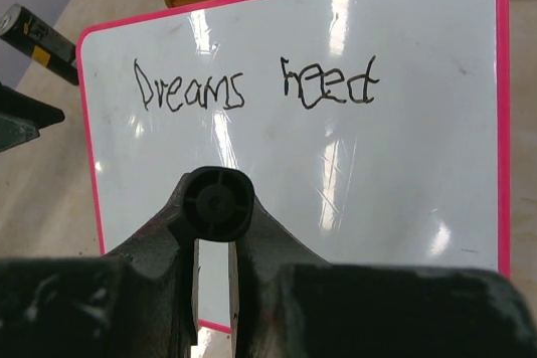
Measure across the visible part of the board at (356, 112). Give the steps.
Real size ≈ 34.5 cm
Edges: (84, 112), (508, 112)
Apparent size = 508 - 84 = 424 px
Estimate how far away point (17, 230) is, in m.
0.57
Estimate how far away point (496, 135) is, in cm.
22.3
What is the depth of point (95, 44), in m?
0.37
